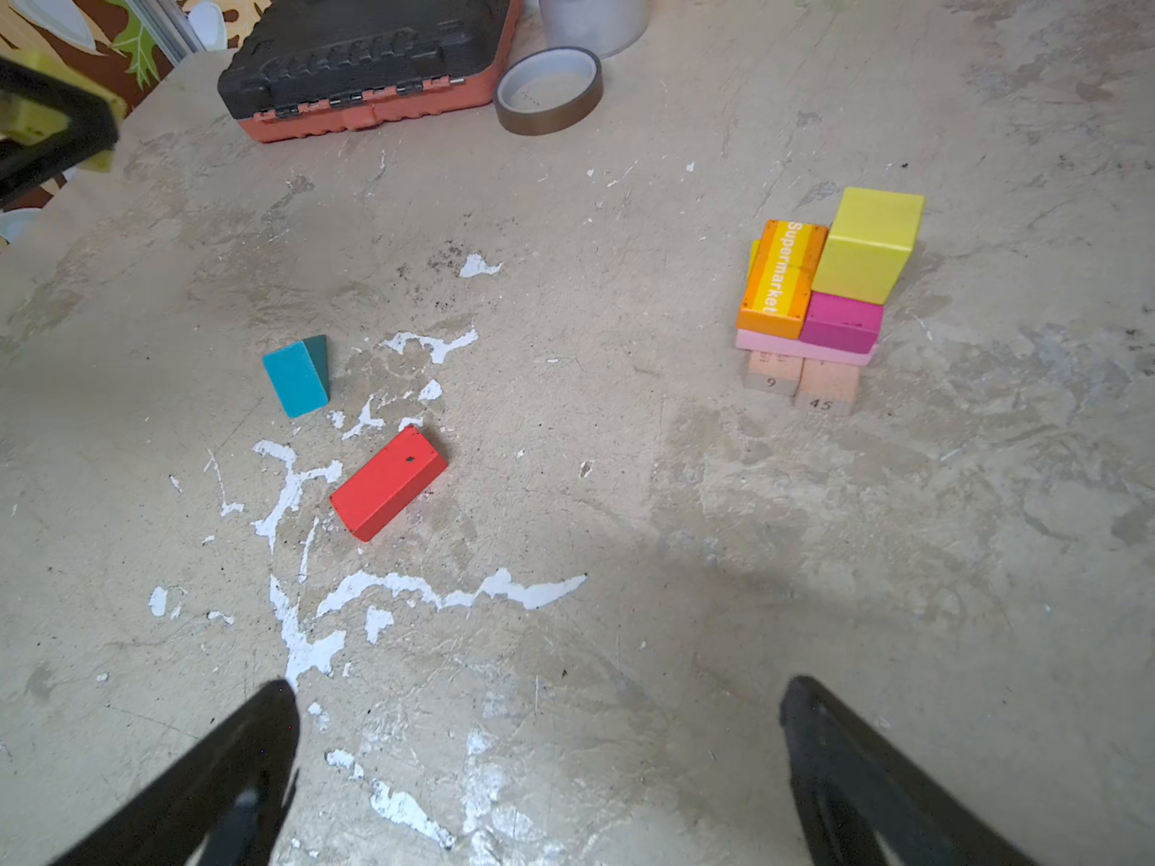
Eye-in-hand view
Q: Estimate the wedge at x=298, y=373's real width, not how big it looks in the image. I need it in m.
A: 0.036 m wide.
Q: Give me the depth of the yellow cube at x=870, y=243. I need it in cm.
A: About 19.2 cm from the camera.
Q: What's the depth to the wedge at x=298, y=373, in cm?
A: The wedge at x=298, y=373 sits about 31.3 cm away.
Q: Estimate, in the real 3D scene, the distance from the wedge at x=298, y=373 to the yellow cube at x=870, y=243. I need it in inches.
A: roughly 12.3 in
